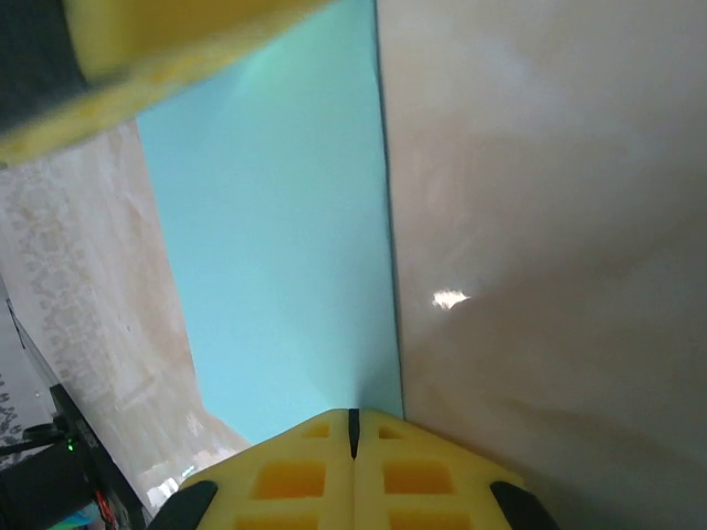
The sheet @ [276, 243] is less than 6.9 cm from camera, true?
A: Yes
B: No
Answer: B
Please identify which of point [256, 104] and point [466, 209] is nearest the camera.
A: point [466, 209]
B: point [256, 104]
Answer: A
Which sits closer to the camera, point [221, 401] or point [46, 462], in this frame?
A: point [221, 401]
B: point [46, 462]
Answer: A
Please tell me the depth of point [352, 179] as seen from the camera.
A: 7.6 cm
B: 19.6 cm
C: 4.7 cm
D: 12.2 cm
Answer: A
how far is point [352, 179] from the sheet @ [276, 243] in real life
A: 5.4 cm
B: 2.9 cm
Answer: B
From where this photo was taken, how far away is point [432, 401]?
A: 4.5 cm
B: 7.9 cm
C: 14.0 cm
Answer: B
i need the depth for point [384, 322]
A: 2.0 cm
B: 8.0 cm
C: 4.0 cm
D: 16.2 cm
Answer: B
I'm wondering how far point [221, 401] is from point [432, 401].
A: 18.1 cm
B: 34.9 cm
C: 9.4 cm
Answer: C
